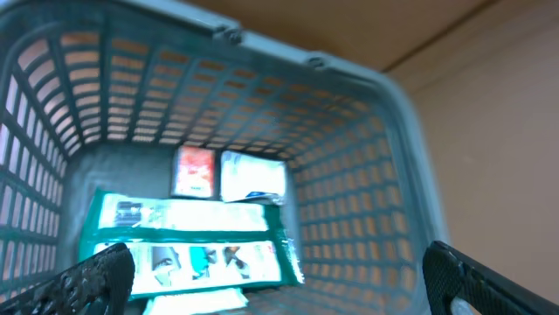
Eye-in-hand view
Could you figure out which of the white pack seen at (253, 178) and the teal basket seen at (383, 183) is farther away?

white pack

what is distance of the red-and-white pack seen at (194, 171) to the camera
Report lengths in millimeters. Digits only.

428

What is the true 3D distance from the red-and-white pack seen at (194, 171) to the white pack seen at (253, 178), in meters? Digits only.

0.10

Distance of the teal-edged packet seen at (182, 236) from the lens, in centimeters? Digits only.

38

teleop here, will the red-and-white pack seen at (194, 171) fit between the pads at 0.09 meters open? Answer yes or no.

Yes.

